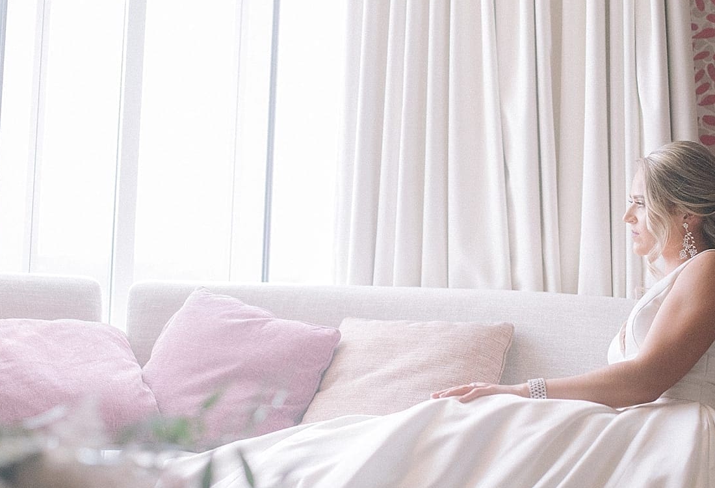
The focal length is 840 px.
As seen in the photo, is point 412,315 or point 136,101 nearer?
point 412,315

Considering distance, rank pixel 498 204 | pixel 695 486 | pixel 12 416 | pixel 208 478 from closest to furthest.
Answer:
pixel 208 478, pixel 695 486, pixel 12 416, pixel 498 204

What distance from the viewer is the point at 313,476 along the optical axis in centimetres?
149

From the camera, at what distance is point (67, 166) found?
10.6 feet

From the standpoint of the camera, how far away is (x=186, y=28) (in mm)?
3278

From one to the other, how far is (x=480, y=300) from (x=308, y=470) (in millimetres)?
1010

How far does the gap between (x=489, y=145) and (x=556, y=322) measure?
2.06 feet

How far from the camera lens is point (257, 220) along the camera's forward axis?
10.4 ft

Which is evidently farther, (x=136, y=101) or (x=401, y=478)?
(x=136, y=101)

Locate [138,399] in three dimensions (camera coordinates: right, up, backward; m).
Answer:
(-0.57, -0.41, -2.28)

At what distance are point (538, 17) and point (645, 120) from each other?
18.1 inches

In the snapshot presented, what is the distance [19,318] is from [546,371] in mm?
1459

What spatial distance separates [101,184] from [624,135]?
1.98 meters

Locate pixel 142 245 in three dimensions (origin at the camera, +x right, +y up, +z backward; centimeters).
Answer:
(-83, 0, -331)

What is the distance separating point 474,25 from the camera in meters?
2.63

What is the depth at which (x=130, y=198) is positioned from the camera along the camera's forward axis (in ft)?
10.7

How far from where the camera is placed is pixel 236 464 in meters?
1.64

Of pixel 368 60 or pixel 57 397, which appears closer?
pixel 57 397

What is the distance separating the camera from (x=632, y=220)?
2051 mm

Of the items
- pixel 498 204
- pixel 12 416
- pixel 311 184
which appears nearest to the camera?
pixel 12 416

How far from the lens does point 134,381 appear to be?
231 cm

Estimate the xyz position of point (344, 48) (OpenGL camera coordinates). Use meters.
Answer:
(-0.04, 0.65, -2.78)

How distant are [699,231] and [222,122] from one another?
192 cm
